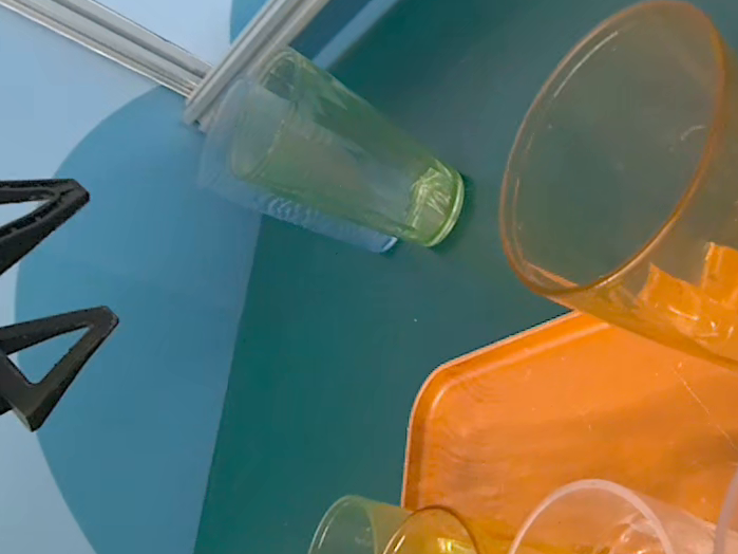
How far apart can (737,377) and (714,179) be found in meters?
0.156

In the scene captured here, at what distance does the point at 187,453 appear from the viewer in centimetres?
83.3

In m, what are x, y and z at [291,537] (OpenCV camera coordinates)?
(-0.058, 0.200, 0.609)

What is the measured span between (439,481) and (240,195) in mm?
238

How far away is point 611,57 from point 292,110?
0.303m

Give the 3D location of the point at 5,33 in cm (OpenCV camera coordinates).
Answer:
(-34.3, -22.2, 88.9)

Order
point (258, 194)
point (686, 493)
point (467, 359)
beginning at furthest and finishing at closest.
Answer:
1. point (258, 194)
2. point (467, 359)
3. point (686, 493)

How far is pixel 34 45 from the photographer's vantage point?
89.9 centimetres

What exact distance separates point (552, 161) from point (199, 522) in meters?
0.673

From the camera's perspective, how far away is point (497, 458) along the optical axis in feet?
1.331

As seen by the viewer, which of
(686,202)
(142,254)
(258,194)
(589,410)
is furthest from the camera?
(142,254)

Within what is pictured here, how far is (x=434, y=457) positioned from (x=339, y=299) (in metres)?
0.236

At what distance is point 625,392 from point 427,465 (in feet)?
0.554

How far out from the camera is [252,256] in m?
0.915

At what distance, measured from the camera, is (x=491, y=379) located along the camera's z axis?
43.7cm

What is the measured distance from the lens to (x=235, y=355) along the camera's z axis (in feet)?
2.819

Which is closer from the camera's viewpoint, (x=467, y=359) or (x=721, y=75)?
(x=721, y=75)

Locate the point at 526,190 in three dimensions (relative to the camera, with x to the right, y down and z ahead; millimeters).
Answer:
(51, -26, 227)

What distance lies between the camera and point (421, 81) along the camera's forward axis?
665mm

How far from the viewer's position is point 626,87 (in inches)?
8.41

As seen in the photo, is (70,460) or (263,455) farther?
(70,460)

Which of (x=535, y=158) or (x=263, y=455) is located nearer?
(x=535, y=158)

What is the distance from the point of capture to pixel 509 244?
0.709 ft
